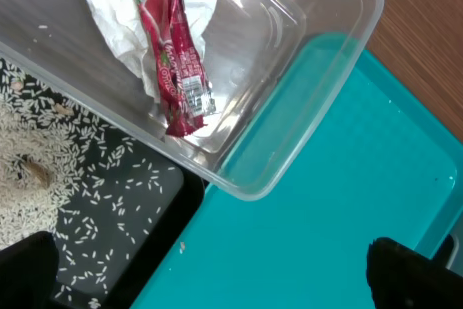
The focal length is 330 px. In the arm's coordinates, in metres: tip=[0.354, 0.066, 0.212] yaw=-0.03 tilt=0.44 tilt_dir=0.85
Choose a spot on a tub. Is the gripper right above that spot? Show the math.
Tub: pixel (313, 44)
Spot straight below the gripper: (146, 144)
Offset right in the image ≈ 0.159 m
Offset up in the image ≈ 0.096 m
Image right, in the arm's axes = (cos(yaw), sin(yaw)) = (cos(-0.03), sin(-0.03)) = (1.000, -0.030)
Image up, in the arm's axes = (-sin(yaw), cos(yaw)) = (0.030, 1.000)
Move = offset right × image right + offset up × image up = 0.159 × (1.000, -0.030) + 0.096 × (0.030, 1.000) = (0.162, 0.091) m
Goal = tip + move = (0.354, 0.066) + (0.162, 0.091) = (0.516, 0.157) m
Distance to move = √(0.162² + 0.091²) = 0.186 m
Lined up (within 0.02 m)? 0.186 ≥ 0.02, so no
